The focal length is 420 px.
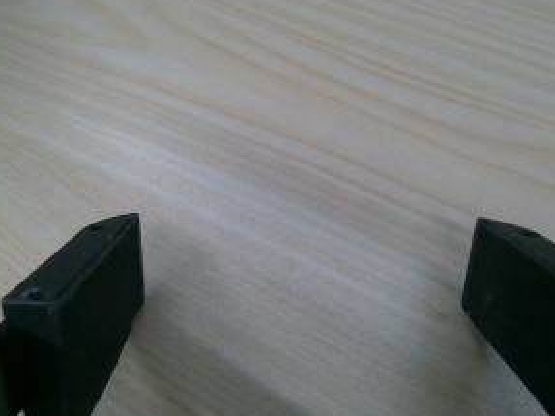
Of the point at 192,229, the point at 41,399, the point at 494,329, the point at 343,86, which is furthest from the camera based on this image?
the point at 343,86

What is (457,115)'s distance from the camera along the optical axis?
134mm

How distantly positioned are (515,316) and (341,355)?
38 millimetres

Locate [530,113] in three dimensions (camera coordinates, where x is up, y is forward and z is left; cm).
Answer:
(3.0, 13.5, -8.0)

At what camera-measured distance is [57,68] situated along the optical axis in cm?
13.9

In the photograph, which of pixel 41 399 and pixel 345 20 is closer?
pixel 41 399

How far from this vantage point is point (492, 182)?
0.401 feet

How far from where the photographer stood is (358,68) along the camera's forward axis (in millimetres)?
142

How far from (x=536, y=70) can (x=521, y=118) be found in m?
0.02

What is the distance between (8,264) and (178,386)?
5.5 centimetres

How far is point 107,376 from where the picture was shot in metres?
0.07

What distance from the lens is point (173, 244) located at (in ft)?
0.36

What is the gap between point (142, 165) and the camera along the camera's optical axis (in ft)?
0.40

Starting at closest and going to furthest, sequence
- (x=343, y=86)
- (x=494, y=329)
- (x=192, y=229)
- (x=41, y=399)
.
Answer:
(x=41, y=399) → (x=494, y=329) → (x=192, y=229) → (x=343, y=86)

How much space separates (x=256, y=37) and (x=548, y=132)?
9.9 cm

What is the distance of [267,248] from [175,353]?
0.03 m

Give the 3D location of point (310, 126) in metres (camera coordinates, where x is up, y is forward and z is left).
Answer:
(0.025, 0.130, -0.010)

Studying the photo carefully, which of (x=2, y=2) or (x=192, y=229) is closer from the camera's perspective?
(x=192, y=229)

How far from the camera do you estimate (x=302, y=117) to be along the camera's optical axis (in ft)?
0.43

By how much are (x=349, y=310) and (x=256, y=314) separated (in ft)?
0.07

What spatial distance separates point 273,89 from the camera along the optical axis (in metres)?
0.14

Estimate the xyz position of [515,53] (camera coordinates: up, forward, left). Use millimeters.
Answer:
(54, 148, -83)

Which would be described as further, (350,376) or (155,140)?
(155,140)
